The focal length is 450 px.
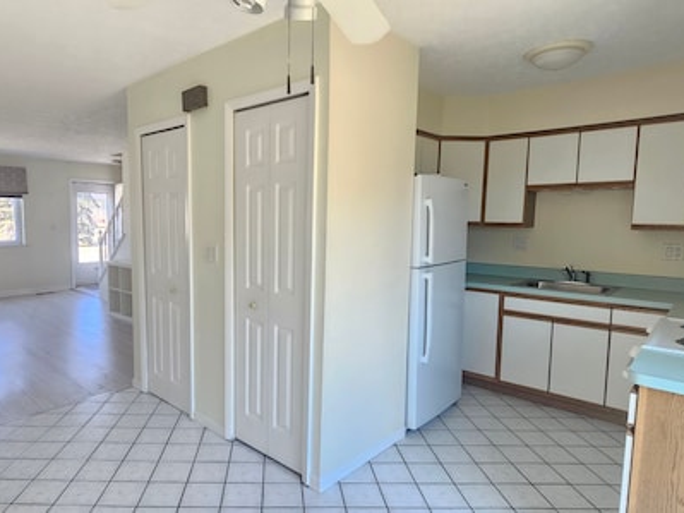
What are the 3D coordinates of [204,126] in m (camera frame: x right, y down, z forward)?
(-0.84, -0.78, 2.58)

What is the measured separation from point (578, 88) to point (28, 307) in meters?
6.76

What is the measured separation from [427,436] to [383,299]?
970 mm

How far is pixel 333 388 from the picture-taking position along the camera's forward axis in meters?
2.26

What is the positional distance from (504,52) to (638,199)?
1382 millimetres

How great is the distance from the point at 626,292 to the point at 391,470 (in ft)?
6.72

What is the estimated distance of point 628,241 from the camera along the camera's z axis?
3.57 m

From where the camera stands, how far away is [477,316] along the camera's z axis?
142 inches

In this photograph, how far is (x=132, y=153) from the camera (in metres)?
3.09

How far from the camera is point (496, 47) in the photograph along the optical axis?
8.81ft

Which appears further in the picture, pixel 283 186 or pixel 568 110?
pixel 568 110

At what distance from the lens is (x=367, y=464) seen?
2523 millimetres

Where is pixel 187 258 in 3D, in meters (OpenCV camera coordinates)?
(-1.01, 0.01, 2.77)

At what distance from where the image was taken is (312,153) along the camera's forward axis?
82.8 inches

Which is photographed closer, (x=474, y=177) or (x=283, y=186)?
(x=283, y=186)

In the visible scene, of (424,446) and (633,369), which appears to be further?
(424,446)

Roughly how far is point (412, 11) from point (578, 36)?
1.02m

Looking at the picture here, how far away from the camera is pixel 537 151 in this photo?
3612 millimetres

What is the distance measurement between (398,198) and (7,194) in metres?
6.69

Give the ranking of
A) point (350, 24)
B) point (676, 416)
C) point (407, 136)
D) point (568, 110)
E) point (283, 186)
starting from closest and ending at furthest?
point (350, 24) < point (676, 416) < point (283, 186) < point (407, 136) < point (568, 110)

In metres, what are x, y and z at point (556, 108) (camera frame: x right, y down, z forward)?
(1.52, -1.08, 3.57)

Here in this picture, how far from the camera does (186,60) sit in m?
2.64

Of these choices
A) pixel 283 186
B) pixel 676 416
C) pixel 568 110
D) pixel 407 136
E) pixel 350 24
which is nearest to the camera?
pixel 350 24
